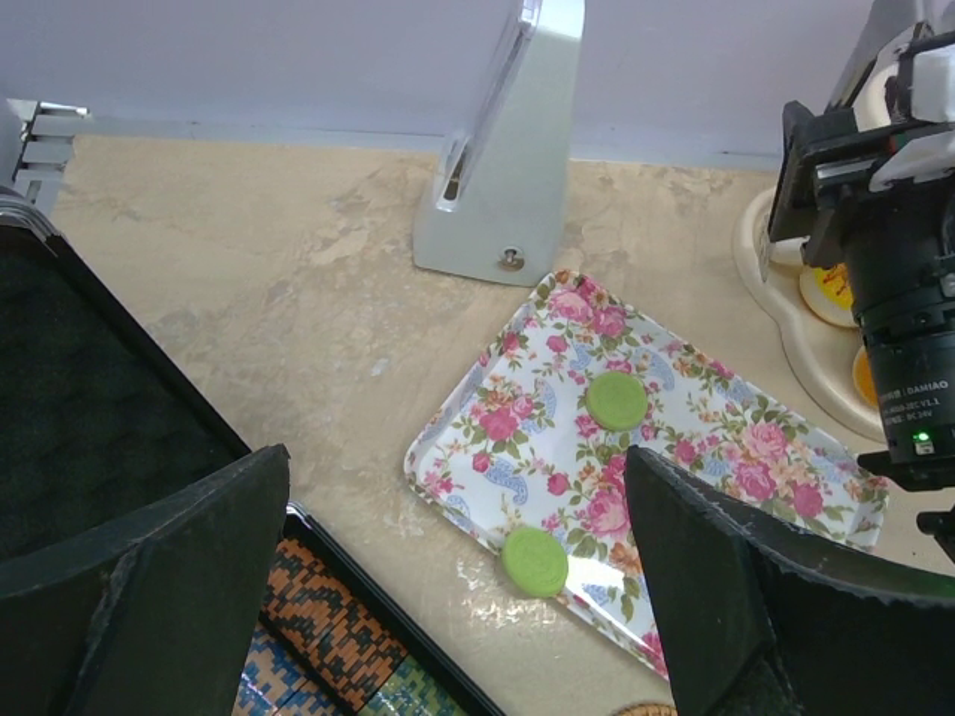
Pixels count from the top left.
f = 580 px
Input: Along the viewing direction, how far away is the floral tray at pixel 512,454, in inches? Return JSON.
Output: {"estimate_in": 15.8}
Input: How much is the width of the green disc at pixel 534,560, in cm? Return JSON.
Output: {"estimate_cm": 4.5}
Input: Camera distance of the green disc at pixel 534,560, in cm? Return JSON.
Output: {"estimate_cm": 35.8}
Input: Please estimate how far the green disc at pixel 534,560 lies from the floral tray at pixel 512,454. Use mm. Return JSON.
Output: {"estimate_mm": 74}
